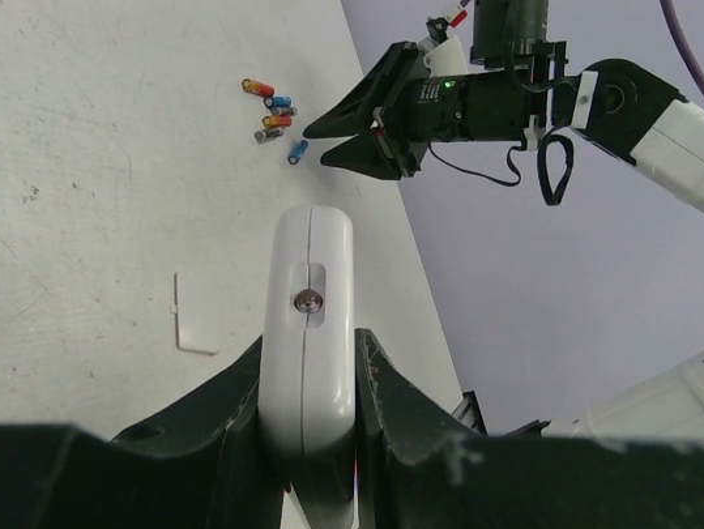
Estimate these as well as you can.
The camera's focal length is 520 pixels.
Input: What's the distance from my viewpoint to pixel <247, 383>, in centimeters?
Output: roughly 9.7 centimeters
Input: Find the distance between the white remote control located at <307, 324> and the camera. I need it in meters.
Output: roughly 0.093 meters
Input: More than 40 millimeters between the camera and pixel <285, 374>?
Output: yes
